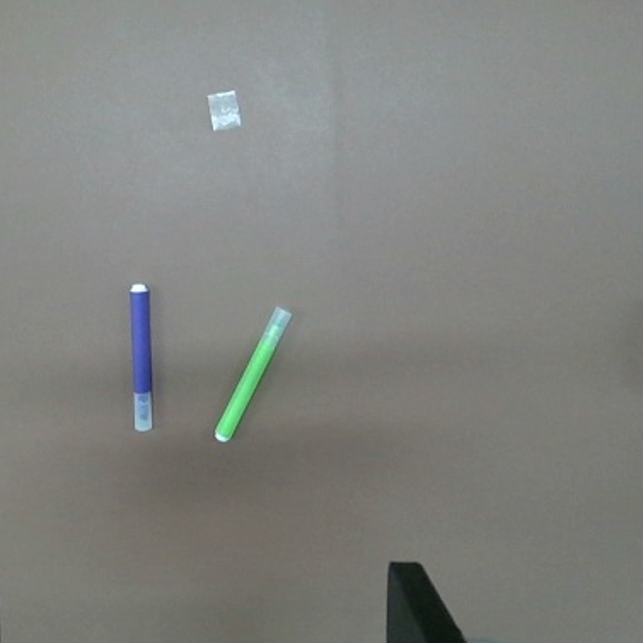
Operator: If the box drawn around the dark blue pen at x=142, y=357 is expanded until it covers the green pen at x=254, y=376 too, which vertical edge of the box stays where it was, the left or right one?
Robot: Left.
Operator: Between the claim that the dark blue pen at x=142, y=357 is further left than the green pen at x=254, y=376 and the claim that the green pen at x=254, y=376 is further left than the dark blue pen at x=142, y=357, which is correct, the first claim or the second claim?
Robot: The first claim.
